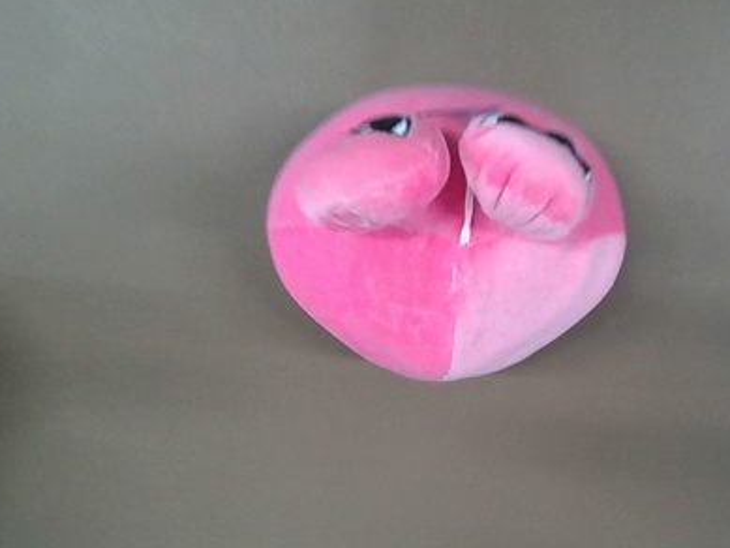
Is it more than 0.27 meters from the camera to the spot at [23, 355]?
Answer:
Yes.
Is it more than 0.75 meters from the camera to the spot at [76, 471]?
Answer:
No.
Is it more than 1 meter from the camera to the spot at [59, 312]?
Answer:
No.
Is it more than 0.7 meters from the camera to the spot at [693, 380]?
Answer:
No.
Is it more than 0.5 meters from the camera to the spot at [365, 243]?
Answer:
No.
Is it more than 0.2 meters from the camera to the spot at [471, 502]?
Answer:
Yes.
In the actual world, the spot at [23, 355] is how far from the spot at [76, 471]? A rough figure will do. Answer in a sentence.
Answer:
The distance from the spot at [23, 355] to the spot at [76, 471] is 0.09 meters.
